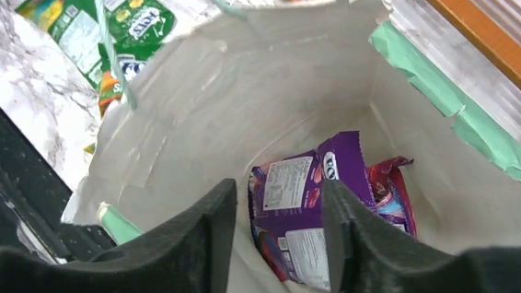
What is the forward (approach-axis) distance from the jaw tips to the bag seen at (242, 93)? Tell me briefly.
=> 96 millimeters more.
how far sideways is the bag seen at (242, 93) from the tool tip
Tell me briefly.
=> About 27 millimeters to the left, I think.
